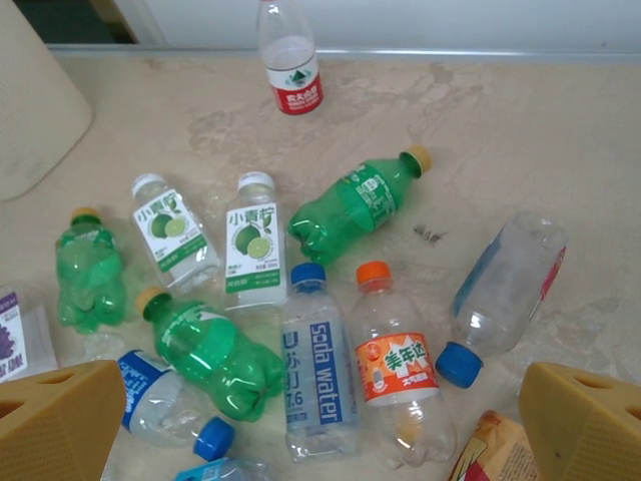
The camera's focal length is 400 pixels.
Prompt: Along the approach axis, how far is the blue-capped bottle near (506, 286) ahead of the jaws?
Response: ~19.6cm.

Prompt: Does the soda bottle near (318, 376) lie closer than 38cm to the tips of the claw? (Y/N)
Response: Y.

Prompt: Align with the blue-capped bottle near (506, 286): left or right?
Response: Right.

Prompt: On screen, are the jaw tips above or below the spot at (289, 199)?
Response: Below.

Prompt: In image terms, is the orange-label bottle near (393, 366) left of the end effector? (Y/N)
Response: N.

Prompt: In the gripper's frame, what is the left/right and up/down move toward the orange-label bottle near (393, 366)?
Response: 5.2cm to the right and 14.0cm down.

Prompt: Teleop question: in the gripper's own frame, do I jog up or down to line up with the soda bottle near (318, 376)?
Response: Down.

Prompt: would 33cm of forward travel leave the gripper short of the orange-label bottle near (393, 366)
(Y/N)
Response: N.

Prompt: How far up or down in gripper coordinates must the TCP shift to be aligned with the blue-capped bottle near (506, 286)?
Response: 10.2cm down.

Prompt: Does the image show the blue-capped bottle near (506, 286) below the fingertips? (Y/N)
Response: N.

